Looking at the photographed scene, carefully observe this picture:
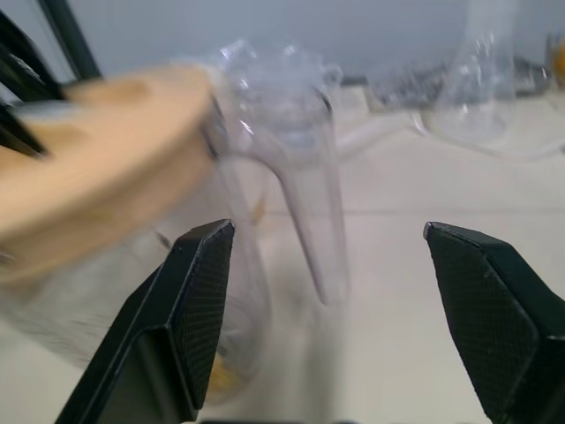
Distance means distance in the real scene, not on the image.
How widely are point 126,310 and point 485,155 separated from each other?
0.430 metres

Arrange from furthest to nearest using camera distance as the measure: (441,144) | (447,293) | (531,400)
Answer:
(441,144) → (447,293) → (531,400)

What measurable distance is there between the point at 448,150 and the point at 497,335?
393 millimetres

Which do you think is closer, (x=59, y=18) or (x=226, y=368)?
(x=226, y=368)

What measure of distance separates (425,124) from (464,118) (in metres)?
0.048

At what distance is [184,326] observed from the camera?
0.063m

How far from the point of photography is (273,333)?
0.255m

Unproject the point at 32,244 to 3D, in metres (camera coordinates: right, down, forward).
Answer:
(-0.068, 0.009, 0.095)

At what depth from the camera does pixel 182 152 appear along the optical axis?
0.351 ft

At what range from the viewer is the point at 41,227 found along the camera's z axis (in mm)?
92

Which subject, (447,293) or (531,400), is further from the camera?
(447,293)

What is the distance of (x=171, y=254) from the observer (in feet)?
0.240

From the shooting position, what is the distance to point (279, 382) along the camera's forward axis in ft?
0.744

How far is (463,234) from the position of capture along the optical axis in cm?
8.3

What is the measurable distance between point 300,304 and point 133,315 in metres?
0.222

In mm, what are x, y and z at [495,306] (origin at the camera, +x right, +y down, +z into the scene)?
(42, 19, 67)

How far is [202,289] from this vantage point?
0.235ft

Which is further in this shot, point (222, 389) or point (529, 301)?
point (222, 389)

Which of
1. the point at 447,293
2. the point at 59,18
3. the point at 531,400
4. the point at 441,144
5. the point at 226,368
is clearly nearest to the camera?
the point at 531,400

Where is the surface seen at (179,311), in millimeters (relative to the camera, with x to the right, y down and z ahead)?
(-17, 18, 61)

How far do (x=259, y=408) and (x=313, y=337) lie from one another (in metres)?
0.059

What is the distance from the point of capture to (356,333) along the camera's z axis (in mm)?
246

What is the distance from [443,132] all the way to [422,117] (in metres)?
0.043
